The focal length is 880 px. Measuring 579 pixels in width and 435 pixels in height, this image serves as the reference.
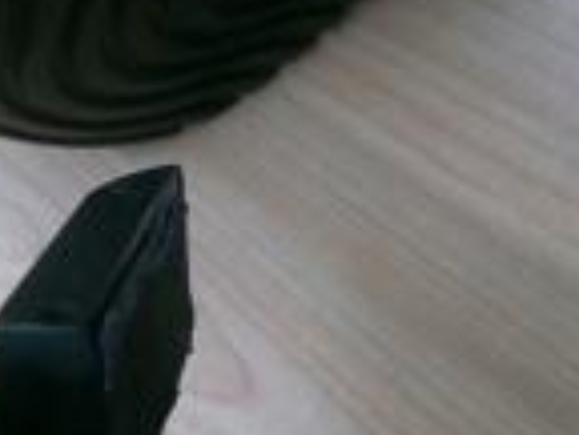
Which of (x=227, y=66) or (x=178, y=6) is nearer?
(x=178, y=6)

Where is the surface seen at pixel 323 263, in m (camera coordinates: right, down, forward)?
(0.007, 0.009, 0.166)

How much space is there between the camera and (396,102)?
16.6cm

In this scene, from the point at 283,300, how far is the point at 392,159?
3.4 cm

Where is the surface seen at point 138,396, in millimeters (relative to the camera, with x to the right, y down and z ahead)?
(-14, 16, 82)

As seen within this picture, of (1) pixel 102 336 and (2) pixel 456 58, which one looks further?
(2) pixel 456 58

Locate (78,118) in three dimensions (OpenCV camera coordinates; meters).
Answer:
(-0.035, -0.017, 0.148)

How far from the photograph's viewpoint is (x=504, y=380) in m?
0.158

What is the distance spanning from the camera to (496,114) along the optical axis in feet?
0.534

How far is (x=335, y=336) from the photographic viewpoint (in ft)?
0.540

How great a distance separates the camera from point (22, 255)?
0.582 feet

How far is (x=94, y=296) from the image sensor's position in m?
0.075

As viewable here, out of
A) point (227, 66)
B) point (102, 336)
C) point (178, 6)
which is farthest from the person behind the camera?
point (227, 66)

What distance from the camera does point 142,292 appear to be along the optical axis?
0.281 ft

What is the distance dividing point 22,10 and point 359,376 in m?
0.088

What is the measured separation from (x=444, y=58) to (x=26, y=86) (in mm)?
77

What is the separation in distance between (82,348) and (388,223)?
0.101 m

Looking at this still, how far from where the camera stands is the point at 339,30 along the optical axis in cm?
17.0

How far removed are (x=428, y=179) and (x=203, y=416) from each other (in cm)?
6.1

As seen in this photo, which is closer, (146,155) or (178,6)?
(178,6)

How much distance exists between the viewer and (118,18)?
0.416 ft

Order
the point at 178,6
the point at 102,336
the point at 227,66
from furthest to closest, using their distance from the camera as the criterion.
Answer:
the point at 227,66
the point at 178,6
the point at 102,336
